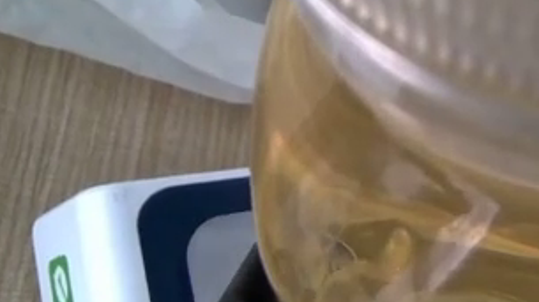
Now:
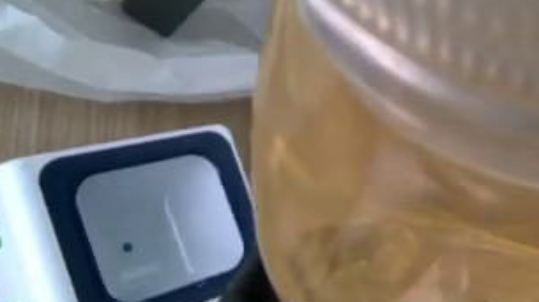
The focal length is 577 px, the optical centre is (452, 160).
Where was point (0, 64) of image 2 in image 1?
[107, 37]
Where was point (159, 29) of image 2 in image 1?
hidden
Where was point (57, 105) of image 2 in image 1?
[171, 100]
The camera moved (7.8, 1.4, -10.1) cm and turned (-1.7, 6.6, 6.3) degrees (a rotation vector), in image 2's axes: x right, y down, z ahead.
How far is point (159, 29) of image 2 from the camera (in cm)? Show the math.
In image 1: hidden, so can't triangulate
Depth by eye ≈ 33.2 cm
